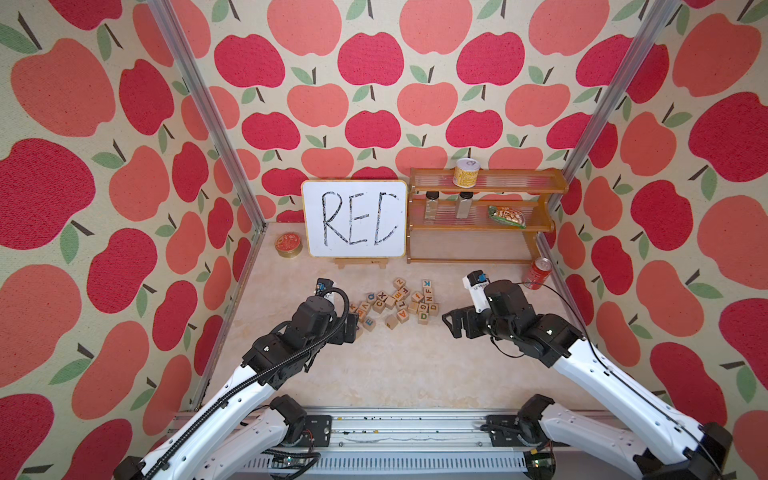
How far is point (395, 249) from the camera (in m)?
1.04
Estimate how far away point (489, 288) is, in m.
0.60
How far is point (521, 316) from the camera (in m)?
0.55
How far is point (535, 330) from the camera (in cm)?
52.1
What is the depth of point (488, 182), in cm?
112.1
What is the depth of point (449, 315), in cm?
69.2
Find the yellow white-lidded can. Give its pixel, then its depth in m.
(464, 178), 0.903 m
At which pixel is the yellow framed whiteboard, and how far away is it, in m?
(346, 218), 0.993 m
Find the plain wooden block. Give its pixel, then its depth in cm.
(392, 321), 94.4 cm
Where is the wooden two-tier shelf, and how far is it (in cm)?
(503, 218), 97.2 cm
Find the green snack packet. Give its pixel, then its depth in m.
(515, 217), 0.961 m
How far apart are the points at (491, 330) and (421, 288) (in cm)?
40.4
